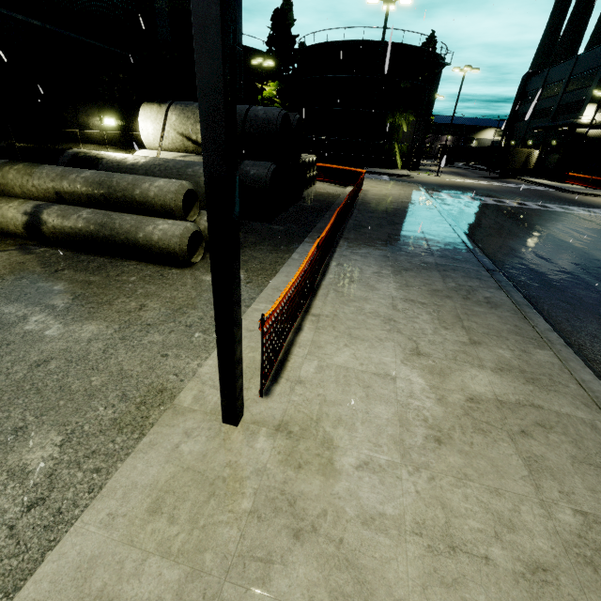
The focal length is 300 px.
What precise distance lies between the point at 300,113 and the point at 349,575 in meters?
45.2

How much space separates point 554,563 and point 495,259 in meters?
9.10

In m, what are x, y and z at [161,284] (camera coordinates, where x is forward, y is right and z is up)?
(6.20, -2.88, 0.34)

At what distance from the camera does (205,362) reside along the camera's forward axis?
4223mm

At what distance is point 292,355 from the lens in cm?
426

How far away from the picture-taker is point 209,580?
207 cm

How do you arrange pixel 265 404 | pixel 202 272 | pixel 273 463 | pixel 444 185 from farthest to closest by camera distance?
pixel 444 185, pixel 202 272, pixel 265 404, pixel 273 463

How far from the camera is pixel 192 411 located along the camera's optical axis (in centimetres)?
329

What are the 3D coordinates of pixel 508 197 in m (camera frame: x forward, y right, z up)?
(23.50, 16.27, 8.04)

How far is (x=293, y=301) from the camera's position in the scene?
4.20 m

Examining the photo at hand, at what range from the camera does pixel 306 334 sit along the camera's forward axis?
15.5 ft

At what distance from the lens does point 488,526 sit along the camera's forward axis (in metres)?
2.50

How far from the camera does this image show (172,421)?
3.17m

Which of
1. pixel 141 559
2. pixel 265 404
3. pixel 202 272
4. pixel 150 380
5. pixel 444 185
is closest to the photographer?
pixel 141 559

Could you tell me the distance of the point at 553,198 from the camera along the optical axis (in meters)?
25.1

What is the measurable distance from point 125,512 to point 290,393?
73.2 inches

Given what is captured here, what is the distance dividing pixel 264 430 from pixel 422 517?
1601 millimetres

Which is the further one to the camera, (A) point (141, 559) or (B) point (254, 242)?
(B) point (254, 242)

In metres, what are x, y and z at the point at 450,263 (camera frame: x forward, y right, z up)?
(8.18, 4.08, 1.01)

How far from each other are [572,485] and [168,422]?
401cm

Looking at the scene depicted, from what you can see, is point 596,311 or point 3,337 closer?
point 3,337

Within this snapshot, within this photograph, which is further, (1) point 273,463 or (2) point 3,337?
(2) point 3,337

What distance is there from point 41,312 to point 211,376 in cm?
349
